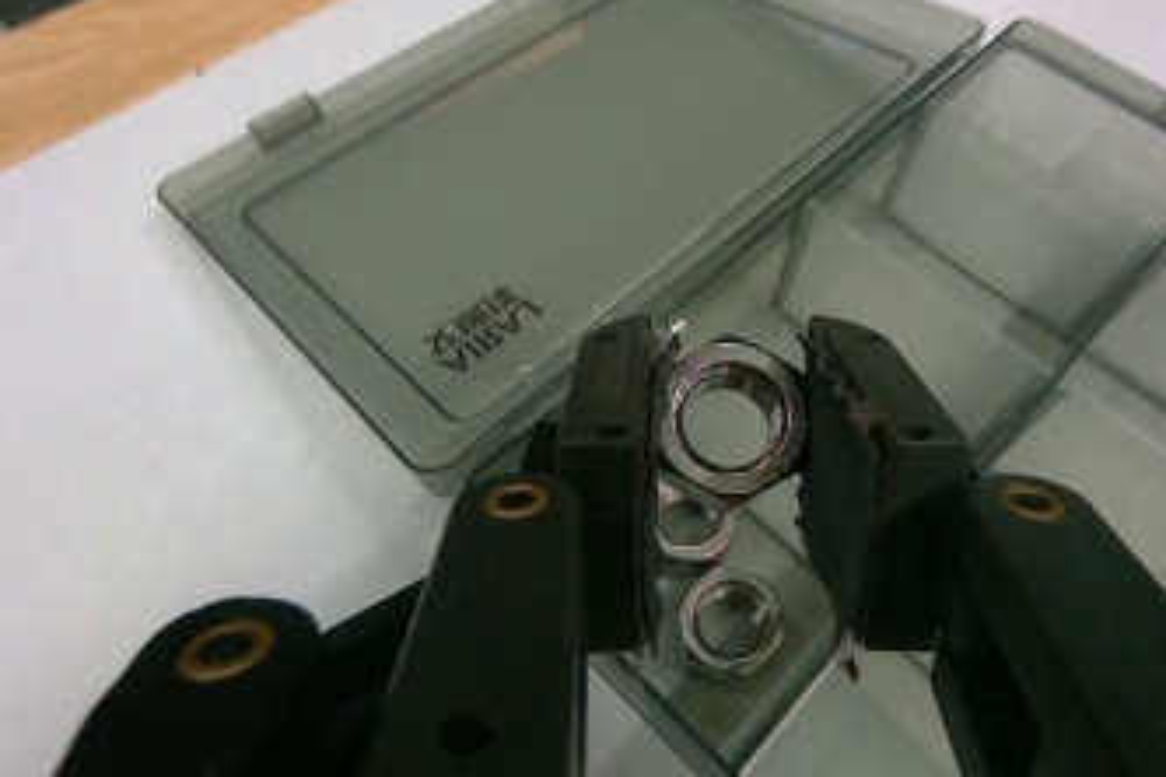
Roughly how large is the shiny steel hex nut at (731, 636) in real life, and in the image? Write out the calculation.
True span ≈ 2.1 cm
Edges: (731, 568), (731, 677)
Apparent span = 677 - 568 = 109 px
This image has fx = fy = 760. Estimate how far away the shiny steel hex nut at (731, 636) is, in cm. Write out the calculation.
Distance = focal length · true span / apparent span = 760 · 2.1 / 109 = 14.6 cm
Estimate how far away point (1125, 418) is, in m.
0.194
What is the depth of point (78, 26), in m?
0.288
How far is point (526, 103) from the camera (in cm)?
23.8
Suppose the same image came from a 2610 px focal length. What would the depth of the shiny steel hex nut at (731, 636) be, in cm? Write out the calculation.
Distance = focal length · true span / apparent span = 2610 · 2.1 / 109 = 50.3 cm
